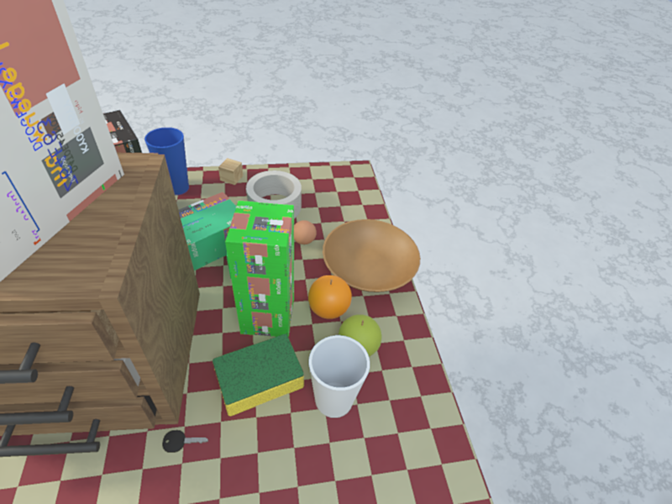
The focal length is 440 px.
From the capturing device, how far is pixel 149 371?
0.457m

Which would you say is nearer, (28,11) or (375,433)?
(28,11)

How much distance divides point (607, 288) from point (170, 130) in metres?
1.761

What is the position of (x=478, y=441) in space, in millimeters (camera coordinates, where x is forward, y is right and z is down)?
(1331, 431, 573)

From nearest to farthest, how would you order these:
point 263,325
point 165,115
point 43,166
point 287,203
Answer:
point 43,166 < point 263,325 < point 287,203 < point 165,115

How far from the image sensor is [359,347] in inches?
21.14

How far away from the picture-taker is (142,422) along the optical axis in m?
0.518

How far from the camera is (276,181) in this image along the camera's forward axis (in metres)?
0.853

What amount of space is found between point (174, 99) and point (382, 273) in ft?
7.571

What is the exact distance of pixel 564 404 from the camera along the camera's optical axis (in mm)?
1432

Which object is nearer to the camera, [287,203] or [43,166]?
[43,166]

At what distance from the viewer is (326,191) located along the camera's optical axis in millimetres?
895

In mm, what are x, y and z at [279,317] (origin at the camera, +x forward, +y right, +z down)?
(615, -79, 91)

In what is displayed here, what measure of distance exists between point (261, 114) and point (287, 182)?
6.058 ft

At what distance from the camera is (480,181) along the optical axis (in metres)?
2.240

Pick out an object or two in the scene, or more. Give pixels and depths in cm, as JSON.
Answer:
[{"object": "cup", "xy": [171, 154], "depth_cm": 78.2}, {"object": "block", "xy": [230, 170], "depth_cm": 86.6}, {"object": "sponge", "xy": [258, 374], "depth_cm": 56.8}, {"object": "ball", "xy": [304, 232], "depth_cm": 75.6}]

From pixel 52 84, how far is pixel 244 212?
0.235 m

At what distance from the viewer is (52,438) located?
1.752 ft
